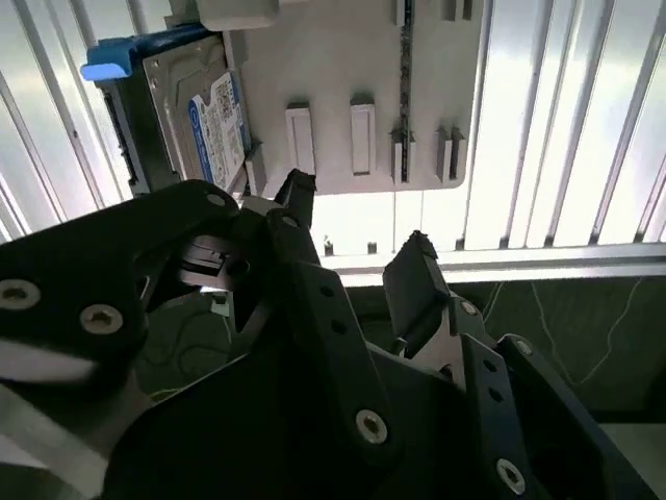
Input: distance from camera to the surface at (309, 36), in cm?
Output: 28.0 centimeters.
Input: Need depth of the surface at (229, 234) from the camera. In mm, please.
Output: 105 millimeters.
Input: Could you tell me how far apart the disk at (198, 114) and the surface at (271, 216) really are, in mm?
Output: 121 millimeters.
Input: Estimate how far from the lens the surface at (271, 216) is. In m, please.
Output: 0.113 meters.
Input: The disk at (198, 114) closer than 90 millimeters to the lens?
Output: No.
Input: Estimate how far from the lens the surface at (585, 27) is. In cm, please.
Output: 28.1 centimeters.
